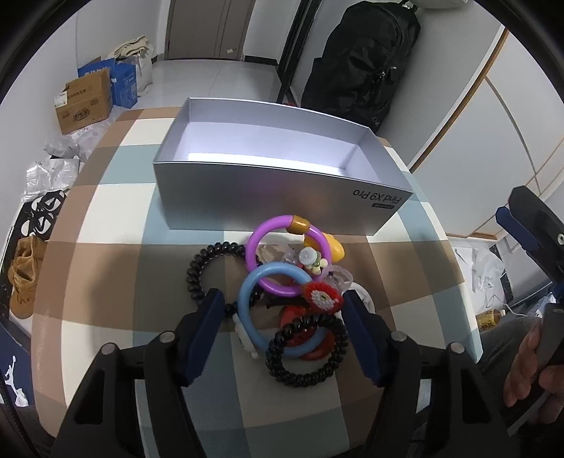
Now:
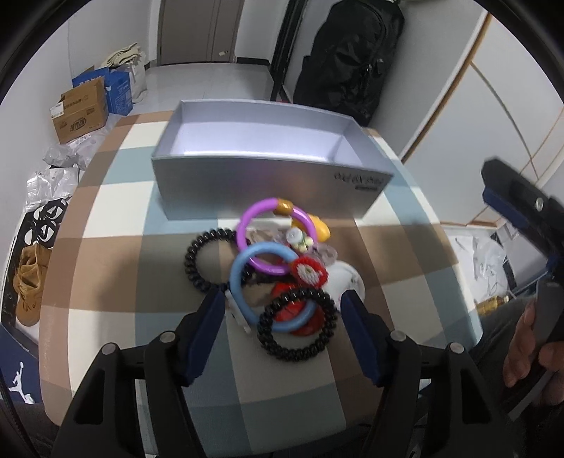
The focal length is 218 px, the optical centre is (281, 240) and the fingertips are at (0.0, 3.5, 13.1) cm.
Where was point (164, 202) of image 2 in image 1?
[166, 209]
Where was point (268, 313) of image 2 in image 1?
[278, 340]
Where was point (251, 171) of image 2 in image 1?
[261, 181]
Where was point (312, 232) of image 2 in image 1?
[326, 253]
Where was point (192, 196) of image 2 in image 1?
[198, 206]
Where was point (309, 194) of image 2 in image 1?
[321, 207]
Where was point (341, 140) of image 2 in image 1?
[354, 150]
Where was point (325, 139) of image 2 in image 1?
[338, 149]
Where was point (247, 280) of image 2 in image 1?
[255, 301]
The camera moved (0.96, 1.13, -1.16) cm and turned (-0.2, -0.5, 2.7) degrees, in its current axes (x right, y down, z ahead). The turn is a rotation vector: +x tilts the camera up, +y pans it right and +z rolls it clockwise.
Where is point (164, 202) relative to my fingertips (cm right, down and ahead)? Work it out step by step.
Same point in image 1: (166, 209)
Lens distortion: too large to triangulate
Depth by eye ≈ 14.3 cm
Right of the camera ≈ -8.7 cm
Down from the camera ≈ -2.8 cm
Offset = (right, down, depth) - fingertips = (-8.7, -2.8, 14.3) - (0.0, 3.5, 13.1) = (-8.7, -6.3, 1.2) cm
Between the fingers? no
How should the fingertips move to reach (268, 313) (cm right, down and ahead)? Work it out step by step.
Same point in image 1: (278, 340)
Lens distortion: too large to triangulate
Depth by eye ≈ 11.9 cm
Right of the camera ≈ -0.8 cm
Down from the camera ≈ 4.2 cm
Offset = (right, down, depth) - fingertips = (-0.8, 4.2, 11.9) - (0.0, 3.5, 13.1) = (-0.8, 0.7, -1.2) cm
Between the fingers? yes
